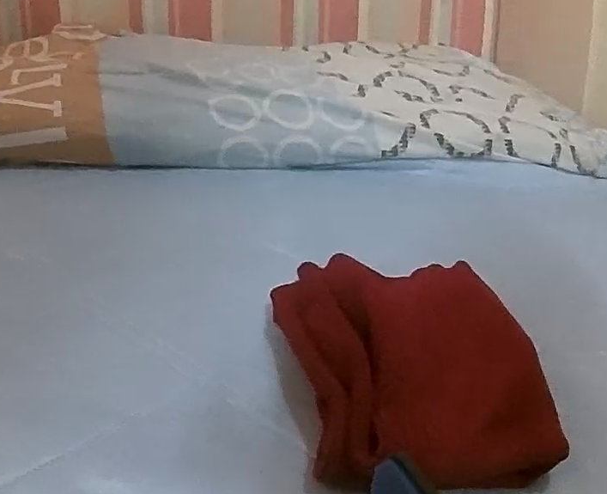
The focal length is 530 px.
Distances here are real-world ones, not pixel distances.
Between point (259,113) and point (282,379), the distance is 23 inches.
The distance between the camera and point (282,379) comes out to 19 inches.
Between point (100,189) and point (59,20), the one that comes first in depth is point (100,189).
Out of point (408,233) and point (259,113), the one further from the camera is point (259,113).
